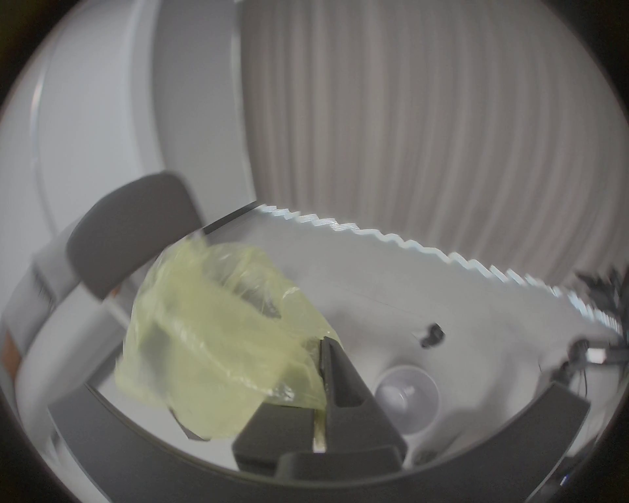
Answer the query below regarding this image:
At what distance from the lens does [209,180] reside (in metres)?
1.494

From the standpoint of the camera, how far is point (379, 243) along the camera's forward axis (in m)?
1.404

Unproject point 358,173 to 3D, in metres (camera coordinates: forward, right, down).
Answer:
(1.285, 0.360, -0.649)

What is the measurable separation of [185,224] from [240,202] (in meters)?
1.682

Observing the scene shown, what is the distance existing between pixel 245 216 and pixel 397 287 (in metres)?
1.819

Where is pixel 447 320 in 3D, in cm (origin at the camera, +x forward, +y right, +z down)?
(77.2, 75.3, 38.5)

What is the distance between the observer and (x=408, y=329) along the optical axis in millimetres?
771

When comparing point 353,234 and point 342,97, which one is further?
point 353,234

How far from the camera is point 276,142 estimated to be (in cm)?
147.3

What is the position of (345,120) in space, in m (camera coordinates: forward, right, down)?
(1.091, 0.236, -1.022)

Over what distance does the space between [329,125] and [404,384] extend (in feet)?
5.562

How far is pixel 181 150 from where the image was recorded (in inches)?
45.17

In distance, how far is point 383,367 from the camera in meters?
0.639

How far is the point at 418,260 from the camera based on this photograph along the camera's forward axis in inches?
47.21

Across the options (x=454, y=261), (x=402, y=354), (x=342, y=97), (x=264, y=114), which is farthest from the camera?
(x=264, y=114)

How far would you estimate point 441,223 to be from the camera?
1108 mm

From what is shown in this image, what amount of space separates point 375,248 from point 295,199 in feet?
3.184

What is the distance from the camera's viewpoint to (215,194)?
160.6 cm

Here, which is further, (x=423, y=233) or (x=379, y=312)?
(x=423, y=233)

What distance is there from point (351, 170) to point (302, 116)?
64.2 centimetres

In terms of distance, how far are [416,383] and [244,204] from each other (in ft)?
7.363

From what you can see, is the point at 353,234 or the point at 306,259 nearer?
the point at 306,259

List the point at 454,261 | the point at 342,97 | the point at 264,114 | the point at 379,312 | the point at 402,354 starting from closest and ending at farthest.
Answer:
the point at 402,354 → the point at 379,312 → the point at 342,97 → the point at 454,261 → the point at 264,114
